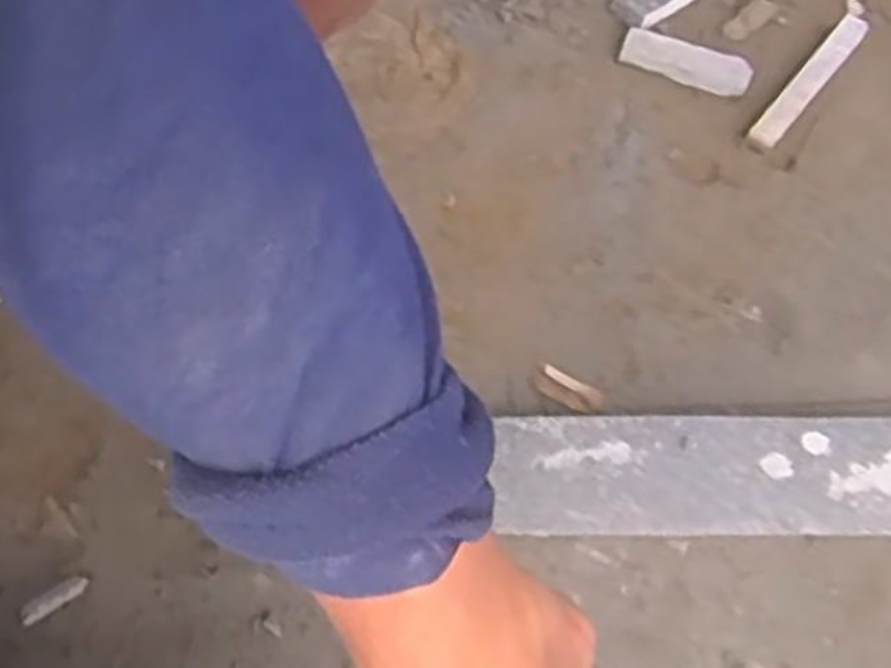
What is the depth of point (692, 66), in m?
0.75
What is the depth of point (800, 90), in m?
0.73
